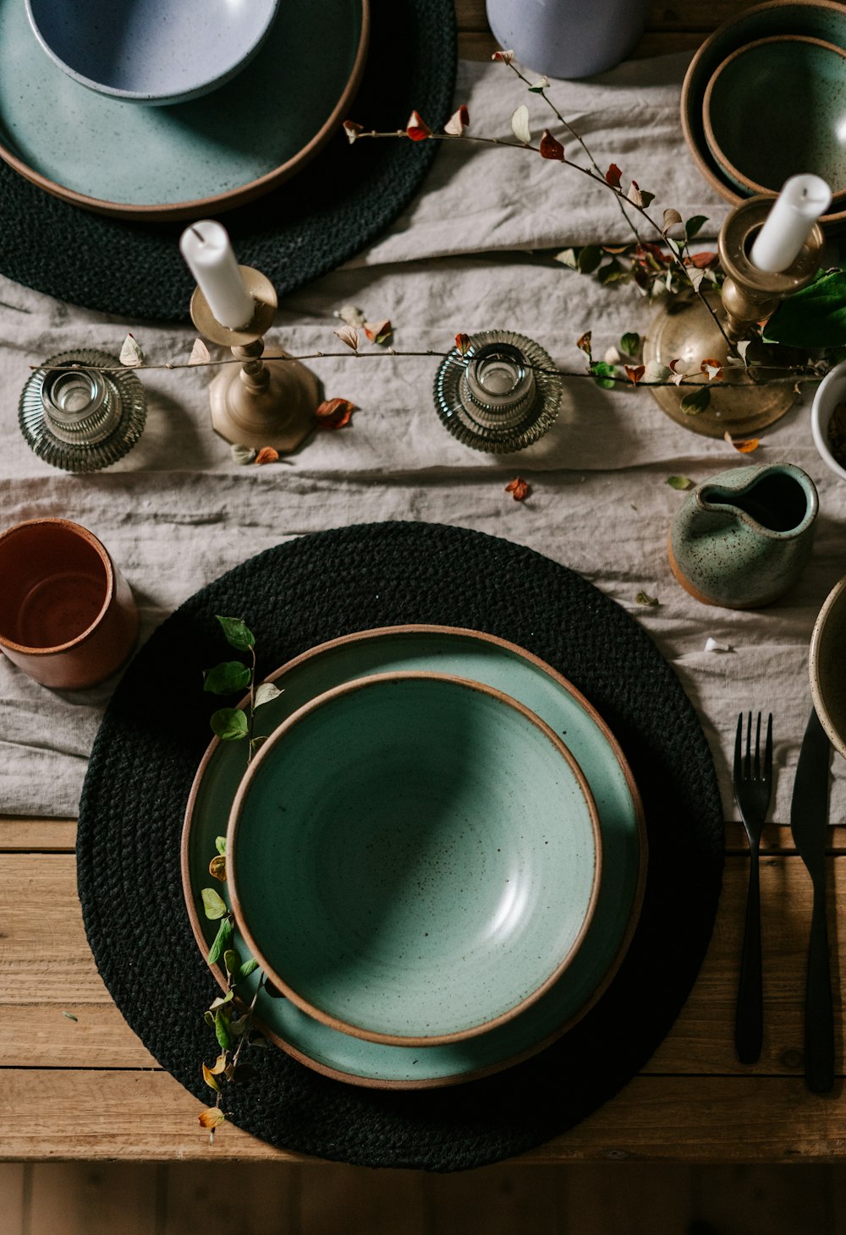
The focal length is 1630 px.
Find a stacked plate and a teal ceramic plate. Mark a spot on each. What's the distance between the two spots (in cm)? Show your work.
Stacked plate: pixel (420, 856), depth ≈ 95.7 cm
Teal ceramic plate: pixel (612, 827), depth ≈ 94.2 cm
Difference in the image plane ≈ 11.3 cm
Depth difference = 95.7 − 94.2 = 1.5 cm
Total distance = √(difference in the image plane² + depth difference²) = √(11.3² + 1.5²) = 11.4 cm
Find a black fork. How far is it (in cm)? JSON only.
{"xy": [752, 824], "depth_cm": 97.0}
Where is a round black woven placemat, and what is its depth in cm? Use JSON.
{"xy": [289, 626], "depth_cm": 98.5}
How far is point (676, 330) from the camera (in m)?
1.03
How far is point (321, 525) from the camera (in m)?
1.02
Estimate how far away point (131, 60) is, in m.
1.03
